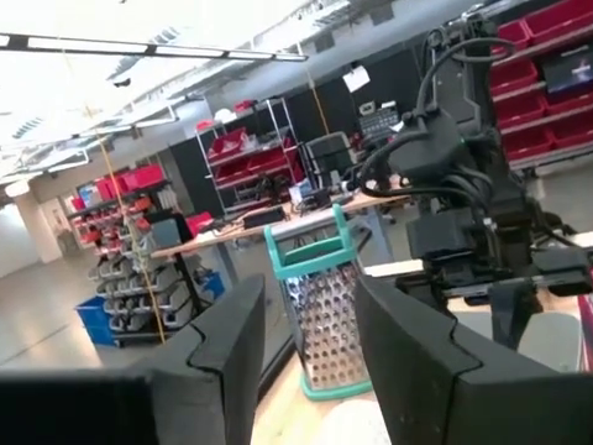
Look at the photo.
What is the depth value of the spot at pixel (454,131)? It's roughly 0.35 metres from the lens.
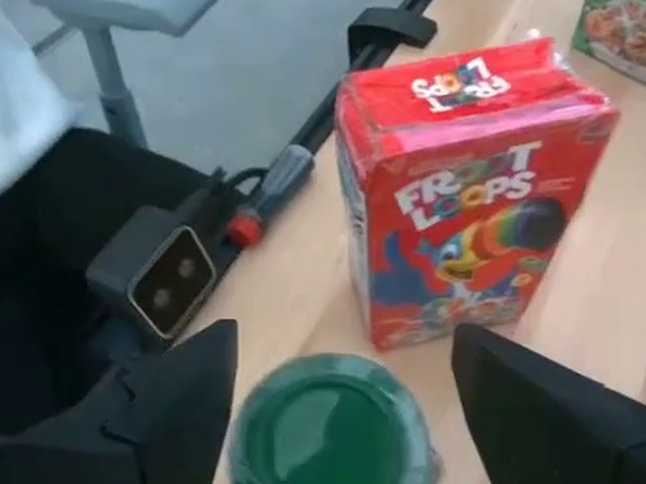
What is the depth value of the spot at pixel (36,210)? It's roughly 0.58 metres from the lens.
